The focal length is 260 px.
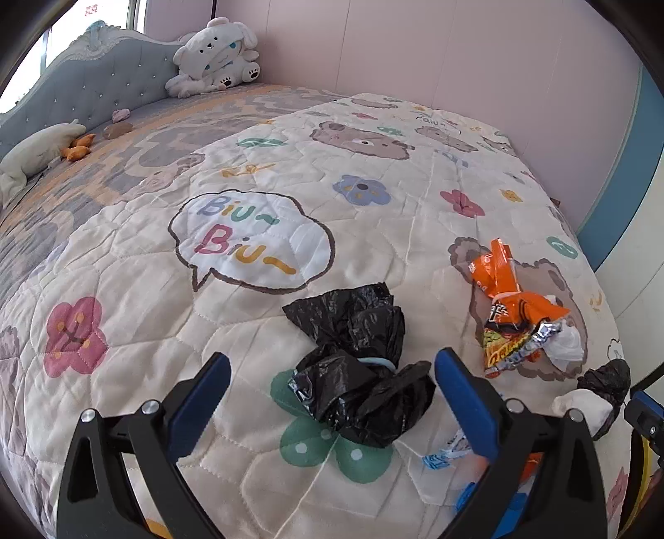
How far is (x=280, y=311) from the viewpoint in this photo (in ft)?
0.62

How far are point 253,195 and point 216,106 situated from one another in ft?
3.10

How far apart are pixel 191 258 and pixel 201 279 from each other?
3.0 cm

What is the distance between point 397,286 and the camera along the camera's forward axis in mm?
220

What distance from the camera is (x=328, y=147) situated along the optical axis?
1.430 feet

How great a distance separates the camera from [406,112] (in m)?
0.92

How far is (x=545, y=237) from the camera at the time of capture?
1.129ft

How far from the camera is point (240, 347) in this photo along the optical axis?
0.537 ft

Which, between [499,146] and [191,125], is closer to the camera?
[191,125]

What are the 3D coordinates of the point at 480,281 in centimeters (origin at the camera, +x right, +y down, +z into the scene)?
(14.6, 0.0, 22.2)

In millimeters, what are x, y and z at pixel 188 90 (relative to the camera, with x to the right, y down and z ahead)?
(-904, -1205, 1063)

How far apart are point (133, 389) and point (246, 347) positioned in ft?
0.30

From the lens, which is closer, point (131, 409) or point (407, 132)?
point (131, 409)

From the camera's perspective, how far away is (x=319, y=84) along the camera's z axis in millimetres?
1282

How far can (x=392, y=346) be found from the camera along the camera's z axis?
0.15 m

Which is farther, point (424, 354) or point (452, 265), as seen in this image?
point (452, 265)

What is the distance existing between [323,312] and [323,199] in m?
0.16

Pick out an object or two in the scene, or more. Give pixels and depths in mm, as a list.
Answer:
- quilt [124, 290]: 167 mm
- crumpled black bag [357, 365]: 133 mm
- orange wrapper [510, 306]: 170 mm
